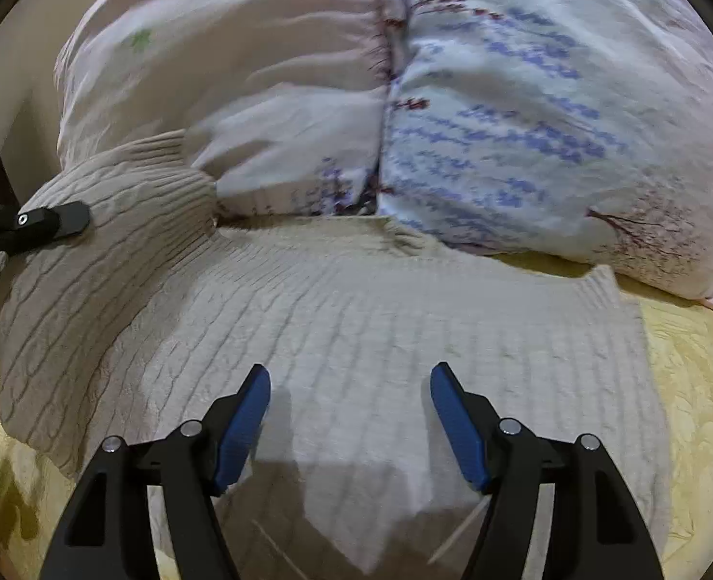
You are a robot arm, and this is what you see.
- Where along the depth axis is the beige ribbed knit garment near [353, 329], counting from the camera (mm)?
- roughly 150 millimeters
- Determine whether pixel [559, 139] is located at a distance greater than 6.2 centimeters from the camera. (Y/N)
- Y
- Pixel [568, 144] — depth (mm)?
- roughly 132 millimeters
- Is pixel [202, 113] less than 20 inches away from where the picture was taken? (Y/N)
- Y
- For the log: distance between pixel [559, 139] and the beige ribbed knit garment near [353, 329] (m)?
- roughly 0.170 meters
